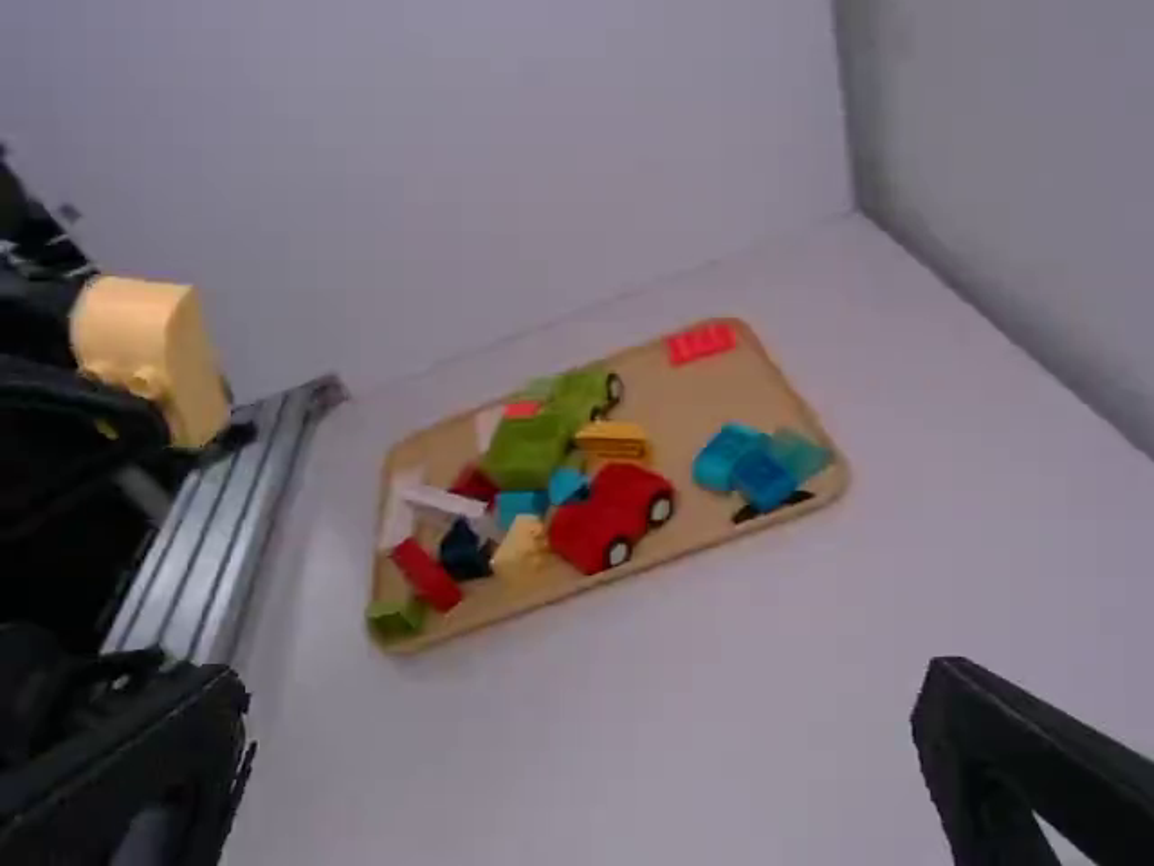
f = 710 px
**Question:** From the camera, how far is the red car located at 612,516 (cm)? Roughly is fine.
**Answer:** 52 centimeters from the camera.

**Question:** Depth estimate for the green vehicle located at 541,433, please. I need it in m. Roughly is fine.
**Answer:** The camera is 0.61 meters from the green vehicle located at 541,433.

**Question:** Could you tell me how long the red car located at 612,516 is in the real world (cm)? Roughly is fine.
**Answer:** About 9 centimeters.

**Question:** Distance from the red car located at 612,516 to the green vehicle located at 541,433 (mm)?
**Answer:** Estimated: 121 millimeters.

